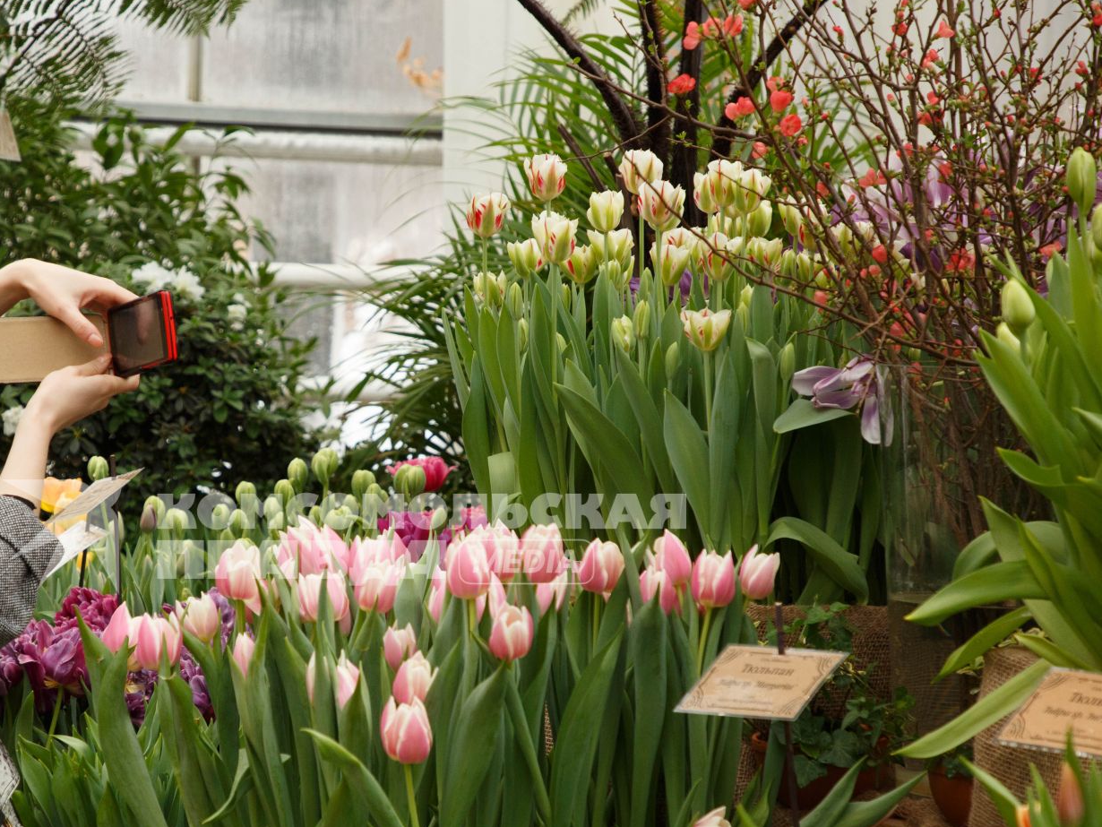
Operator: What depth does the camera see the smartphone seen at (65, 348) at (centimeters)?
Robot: 266.9 centimeters
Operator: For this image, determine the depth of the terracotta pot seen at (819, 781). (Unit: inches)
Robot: 101.7 inches
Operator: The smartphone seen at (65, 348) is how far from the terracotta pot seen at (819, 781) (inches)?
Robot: 36.7 inches
